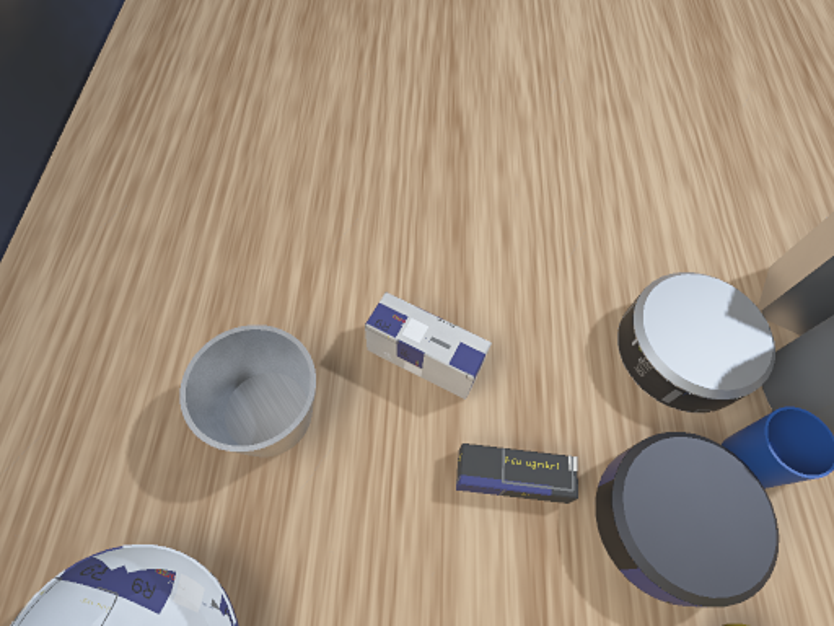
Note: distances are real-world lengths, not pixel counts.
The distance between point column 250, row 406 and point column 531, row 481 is 16.7 cm.
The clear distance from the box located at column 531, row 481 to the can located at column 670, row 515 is 1.4 cm.
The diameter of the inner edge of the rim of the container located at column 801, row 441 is 3.4 cm.
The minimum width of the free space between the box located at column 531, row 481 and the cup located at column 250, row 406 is 8.5 cm.
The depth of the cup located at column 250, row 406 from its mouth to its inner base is 4.5 cm.
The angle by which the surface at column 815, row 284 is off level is 90 degrees.
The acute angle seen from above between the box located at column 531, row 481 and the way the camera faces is 88 degrees.
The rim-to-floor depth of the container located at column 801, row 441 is 3.9 cm.
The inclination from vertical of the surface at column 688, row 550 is 90 degrees.
